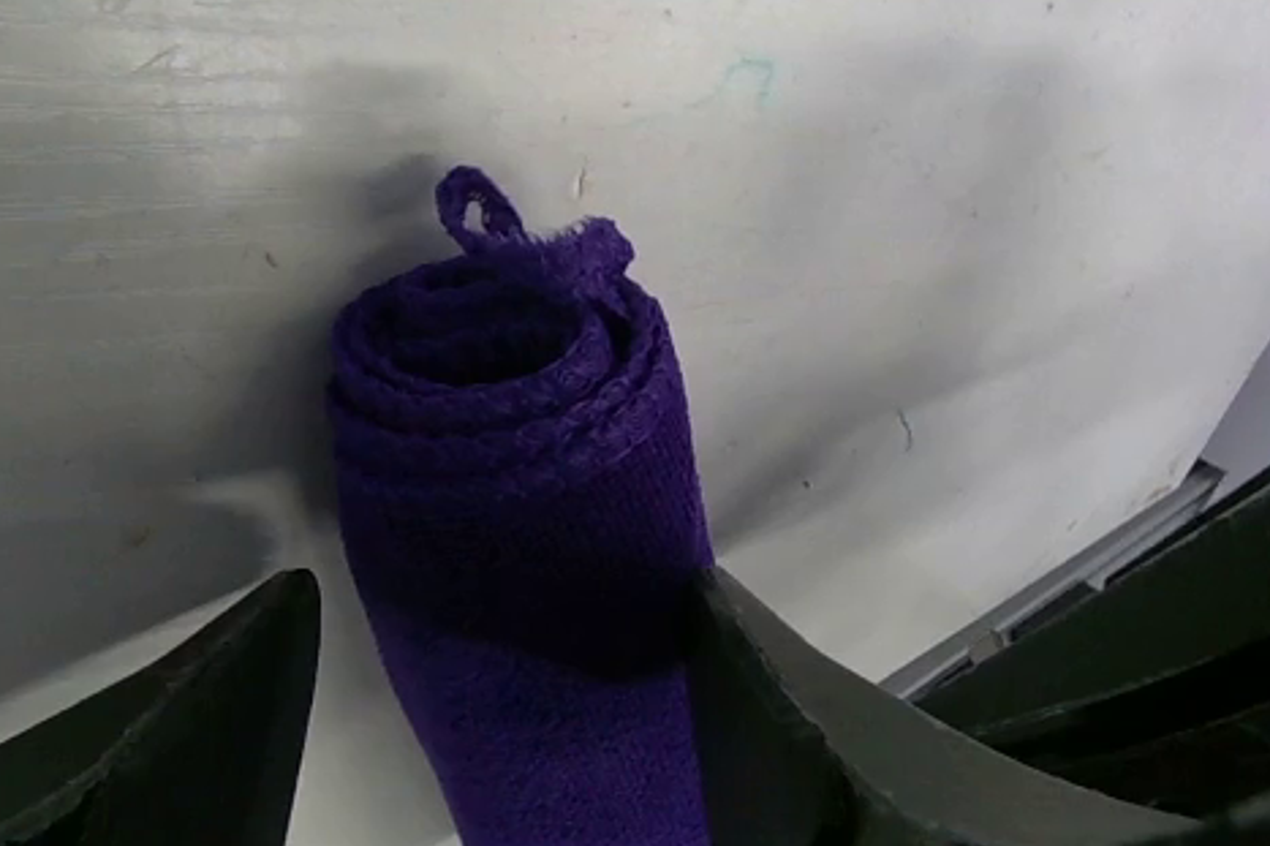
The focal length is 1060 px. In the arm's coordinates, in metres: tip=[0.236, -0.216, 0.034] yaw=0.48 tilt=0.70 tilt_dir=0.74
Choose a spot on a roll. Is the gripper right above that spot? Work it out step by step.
Roll: at (520, 561)
Spot straight below the gripper: (503, 578)
Offset right in the picture ~ -0.008 m
Offset up in the picture ~ 0.021 m
Picture right, in the arm's axes = (cos(yaw), sin(yaw)) = (cos(0.48), sin(0.48)) = (0.887, 0.462)
Picture up, in the arm's axes = (-sin(yaw), cos(yaw)) = (-0.462, 0.887)
Move = offset right * picture right + offset up * picture up = -0.008 * (0.887, 0.462) + 0.021 * (-0.462, 0.887) = (-0.017, 0.015) m
Target = tip + move = (0.236, -0.216) + (-0.017, 0.015) = (0.219, -0.201) m
Distance to move = sqrt((-0.017)**2 + 0.015**2) = 0.023 m
Lined up (within 0.02 m)? 0.023 >= 0.02, so no
